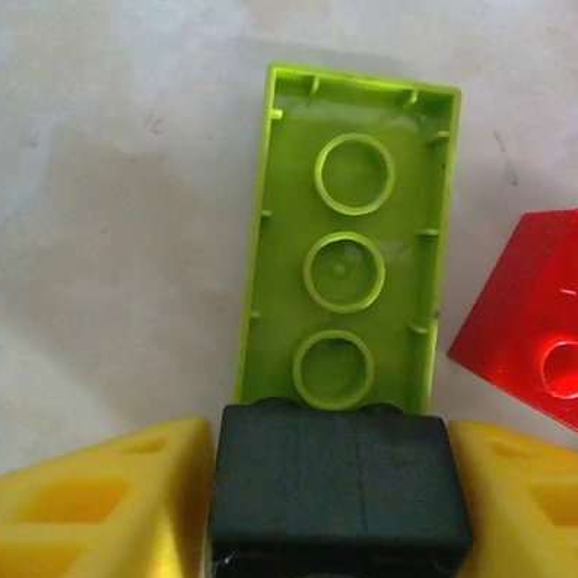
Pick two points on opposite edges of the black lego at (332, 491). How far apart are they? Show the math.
Actual span ~ 3.1 cm
Opposite edges: (215, 491), (461, 491)
Span in pixels = 461 - 215 = 246 px
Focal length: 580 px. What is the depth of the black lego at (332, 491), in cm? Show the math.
Distance from the camera = focal length * actual span / span in pixels = 580 * 3.1 / 246 = 7.3 cm
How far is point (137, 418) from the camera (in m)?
0.101
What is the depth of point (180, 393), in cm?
10.2
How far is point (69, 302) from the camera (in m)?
0.100
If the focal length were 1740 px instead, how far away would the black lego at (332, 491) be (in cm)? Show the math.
Distance from the camera = focal length * actual span / span in pixels = 1740 * 3.1 / 246 = 21.9 cm
